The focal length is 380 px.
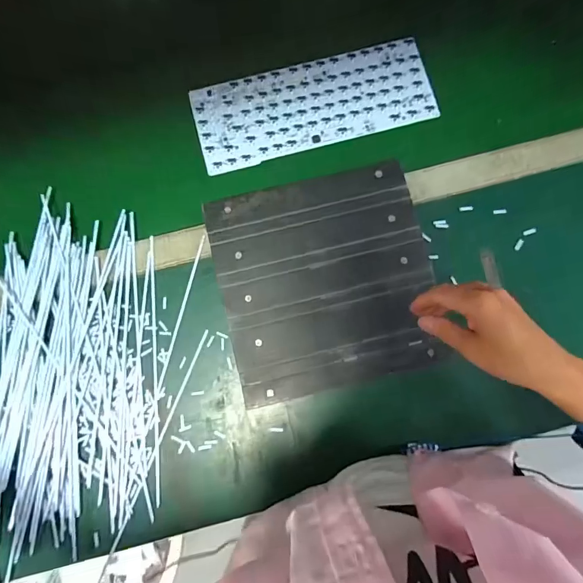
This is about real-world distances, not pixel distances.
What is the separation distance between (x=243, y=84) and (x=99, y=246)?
11.19 inches

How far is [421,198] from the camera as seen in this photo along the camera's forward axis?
0.482 meters

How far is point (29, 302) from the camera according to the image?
1.508 feet

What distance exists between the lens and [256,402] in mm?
432

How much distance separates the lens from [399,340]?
0.435 m

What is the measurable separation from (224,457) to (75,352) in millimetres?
212

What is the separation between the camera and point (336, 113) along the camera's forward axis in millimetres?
503

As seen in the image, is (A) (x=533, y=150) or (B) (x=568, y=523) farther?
(A) (x=533, y=150)

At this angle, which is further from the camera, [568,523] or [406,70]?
[406,70]

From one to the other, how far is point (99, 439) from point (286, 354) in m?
0.233

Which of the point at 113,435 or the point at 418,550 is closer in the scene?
the point at 418,550

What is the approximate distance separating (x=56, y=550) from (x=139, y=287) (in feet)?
0.987

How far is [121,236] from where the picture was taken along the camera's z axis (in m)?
0.471

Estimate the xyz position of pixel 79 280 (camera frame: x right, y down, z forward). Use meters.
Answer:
(-0.255, -0.013, 0.462)

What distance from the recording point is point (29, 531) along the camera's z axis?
1.378ft

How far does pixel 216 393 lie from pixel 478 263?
352mm

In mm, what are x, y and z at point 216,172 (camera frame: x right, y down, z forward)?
(-97, -154, 496)

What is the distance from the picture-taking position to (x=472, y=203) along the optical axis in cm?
48.1

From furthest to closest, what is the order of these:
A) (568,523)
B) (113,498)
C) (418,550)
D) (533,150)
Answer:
(533,150) > (113,498) > (418,550) > (568,523)

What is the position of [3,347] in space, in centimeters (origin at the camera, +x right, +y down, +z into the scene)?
(-34.0, 6.6, 45.3)

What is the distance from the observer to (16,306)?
1.507 feet

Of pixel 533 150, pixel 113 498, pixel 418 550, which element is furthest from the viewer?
pixel 533 150
